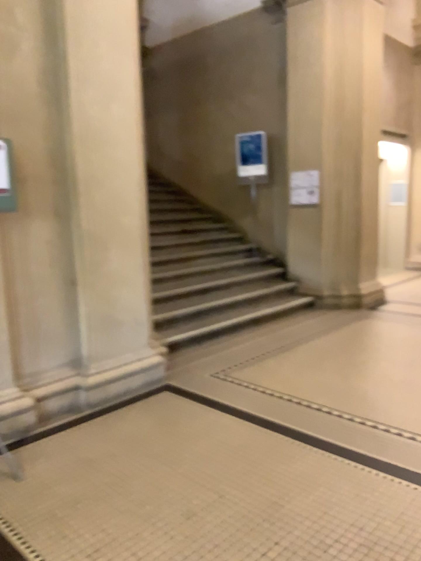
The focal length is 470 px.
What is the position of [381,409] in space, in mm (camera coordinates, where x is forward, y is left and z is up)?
(3232, -1162, -895)

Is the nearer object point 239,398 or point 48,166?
point 48,166

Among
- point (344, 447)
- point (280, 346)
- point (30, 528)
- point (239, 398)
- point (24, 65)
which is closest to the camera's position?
point (30, 528)

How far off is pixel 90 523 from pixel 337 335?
136 inches

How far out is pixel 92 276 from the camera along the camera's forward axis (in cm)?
341

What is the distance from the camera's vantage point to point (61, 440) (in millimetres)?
2939

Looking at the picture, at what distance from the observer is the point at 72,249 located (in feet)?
11.1

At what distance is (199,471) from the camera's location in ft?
8.35

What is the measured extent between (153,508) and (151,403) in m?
1.24

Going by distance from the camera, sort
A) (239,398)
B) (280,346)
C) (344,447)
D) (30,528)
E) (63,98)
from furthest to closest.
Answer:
1. (280,346)
2. (239,398)
3. (63,98)
4. (344,447)
5. (30,528)

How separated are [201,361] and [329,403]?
4.50ft

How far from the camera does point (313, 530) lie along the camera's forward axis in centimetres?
206

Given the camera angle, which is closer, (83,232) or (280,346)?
(83,232)

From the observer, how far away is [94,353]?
3504 mm

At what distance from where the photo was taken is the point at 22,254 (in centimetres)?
309

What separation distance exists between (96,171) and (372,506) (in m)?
2.67

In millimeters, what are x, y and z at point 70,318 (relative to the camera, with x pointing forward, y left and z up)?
(3432, 1024, -282)

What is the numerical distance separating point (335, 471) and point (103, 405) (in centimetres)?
169

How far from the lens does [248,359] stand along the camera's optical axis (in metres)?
4.37

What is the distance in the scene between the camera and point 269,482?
243 centimetres

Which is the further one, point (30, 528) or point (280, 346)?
point (280, 346)

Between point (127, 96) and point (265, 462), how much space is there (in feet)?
8.93

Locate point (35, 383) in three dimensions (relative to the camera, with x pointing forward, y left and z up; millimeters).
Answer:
(3209, 1195, -710)
